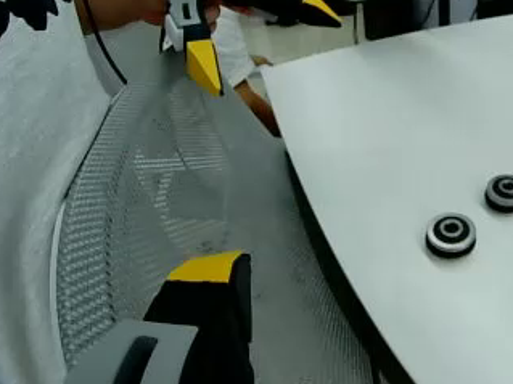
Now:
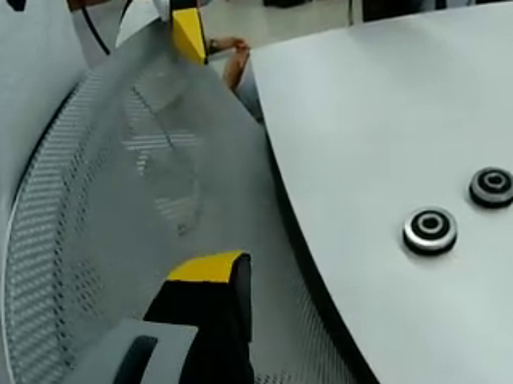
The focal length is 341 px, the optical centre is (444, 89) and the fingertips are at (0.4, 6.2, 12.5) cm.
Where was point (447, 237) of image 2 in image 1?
[467, 240]
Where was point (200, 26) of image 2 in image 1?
[214, 58]
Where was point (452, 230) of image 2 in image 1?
[471, 234]
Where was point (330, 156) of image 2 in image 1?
[349, 170]
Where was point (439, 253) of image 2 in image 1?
[460, 255]
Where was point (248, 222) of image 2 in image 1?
[274, 235]
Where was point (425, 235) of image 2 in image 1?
[446, 239]
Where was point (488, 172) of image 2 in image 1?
[501, 179]
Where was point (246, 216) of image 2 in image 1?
[269, 229]
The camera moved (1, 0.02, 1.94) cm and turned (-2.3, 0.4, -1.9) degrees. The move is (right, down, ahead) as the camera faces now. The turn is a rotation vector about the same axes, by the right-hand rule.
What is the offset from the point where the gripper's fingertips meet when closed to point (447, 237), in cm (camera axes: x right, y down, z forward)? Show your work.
Same point in image 1: (467, 240)
Lens distortion: noticeable, but triangulation still works here
Corrected for the turn = (467, 240) rotated by (2.3, -0.4, 1.9) degrees = (460, 224)
Shift in x = 460 - 447 = 13 px
Pixels from centre = 460 - 444 = 16 px
Depth = (focal length * move right - pixels from centre * move ahead) / shift = (341 * 1 - 16 * 1.94) / 13 = (341 - 31.04) / 13 = 309.96 / 13 = 23.8 cm
Right of the camera: about 0.3 cm
Down from the camera: about 11.1 cm
Offset = (right, down, depth) - fingertips = (0.3, 11.1, 23.8) - (0.4, 6.2, 12.5) = (-0.1, 4.9, 11.3) cm
Between the fingers? no
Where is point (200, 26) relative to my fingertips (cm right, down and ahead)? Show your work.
Same point in image 1: (214, 58)
Lens distortion: too large to triangulate
Estimated depth: about 20.2 cm
Right of the camera: about -18.1 cm
Down from the camera: about -4.7 cm
Offset = (right, down, depth) - fingertips = (-18.1, -4.7, 20.2) - (0.4, 6.2, 12.5) = (-18.5, -10.9, 7.7) cm
Between the fingers? no
